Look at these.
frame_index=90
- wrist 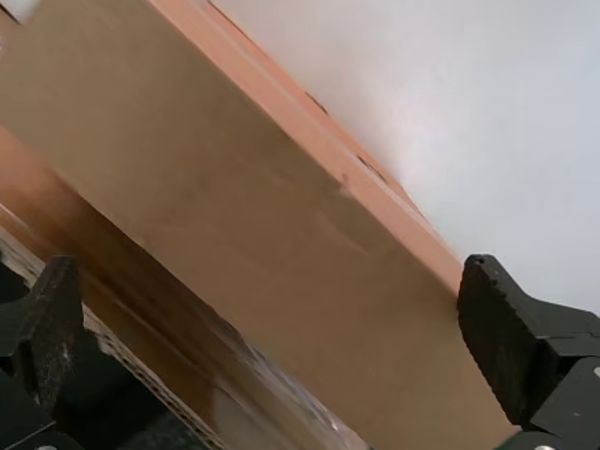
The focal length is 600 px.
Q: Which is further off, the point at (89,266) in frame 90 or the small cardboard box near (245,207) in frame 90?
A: point at (89,266) in frame 90
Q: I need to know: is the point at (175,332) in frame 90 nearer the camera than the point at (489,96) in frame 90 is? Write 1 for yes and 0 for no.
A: 1
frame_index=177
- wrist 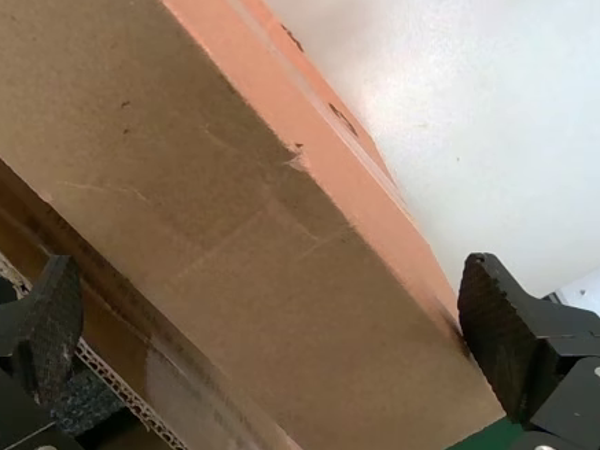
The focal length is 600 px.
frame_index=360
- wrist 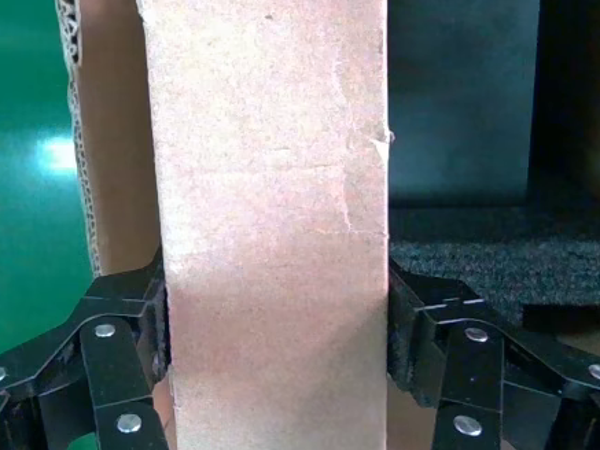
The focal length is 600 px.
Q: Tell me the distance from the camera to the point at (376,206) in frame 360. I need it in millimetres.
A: 144
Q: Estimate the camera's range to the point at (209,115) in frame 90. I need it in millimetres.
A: 151
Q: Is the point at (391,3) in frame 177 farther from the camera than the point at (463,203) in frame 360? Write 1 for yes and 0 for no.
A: 0
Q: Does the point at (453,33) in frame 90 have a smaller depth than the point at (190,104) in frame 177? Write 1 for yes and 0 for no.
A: 0
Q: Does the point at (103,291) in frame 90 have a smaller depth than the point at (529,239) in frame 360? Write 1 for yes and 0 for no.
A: 1
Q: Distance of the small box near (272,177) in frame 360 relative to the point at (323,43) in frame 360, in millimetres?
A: 32
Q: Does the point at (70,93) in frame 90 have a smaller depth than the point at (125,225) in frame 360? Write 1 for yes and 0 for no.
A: 1
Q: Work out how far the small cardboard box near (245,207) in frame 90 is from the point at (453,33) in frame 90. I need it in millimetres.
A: 276
